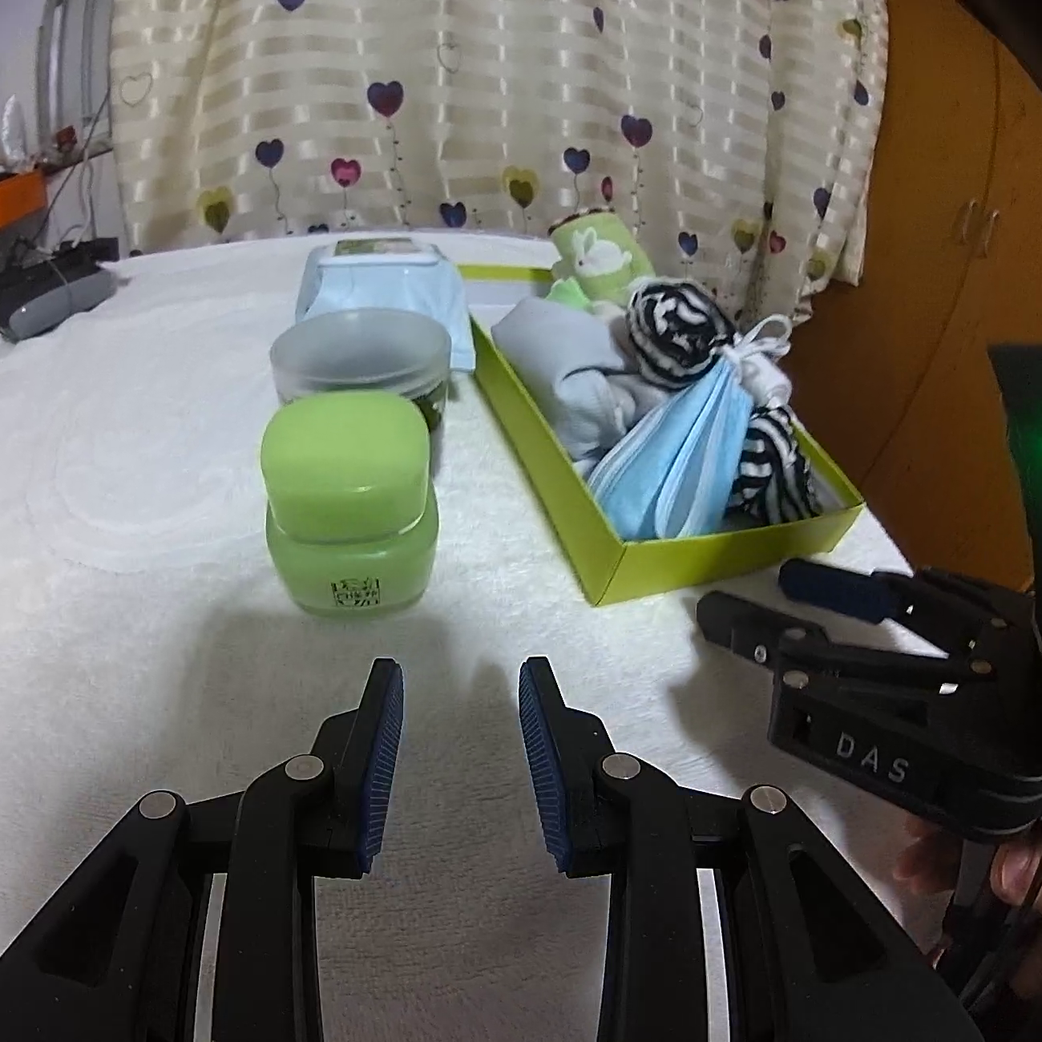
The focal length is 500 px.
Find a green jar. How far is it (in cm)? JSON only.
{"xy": [347, 506], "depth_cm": 12.1}
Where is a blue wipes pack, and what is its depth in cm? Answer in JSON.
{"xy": [379, 281], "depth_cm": 21.4}
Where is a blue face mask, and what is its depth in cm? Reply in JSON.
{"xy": [676, 466], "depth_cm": 17.0}
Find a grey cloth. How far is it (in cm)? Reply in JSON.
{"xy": [555, 345], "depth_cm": 19.4}
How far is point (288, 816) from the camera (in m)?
0.065
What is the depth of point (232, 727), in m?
0.130
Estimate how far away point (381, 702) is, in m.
0.099
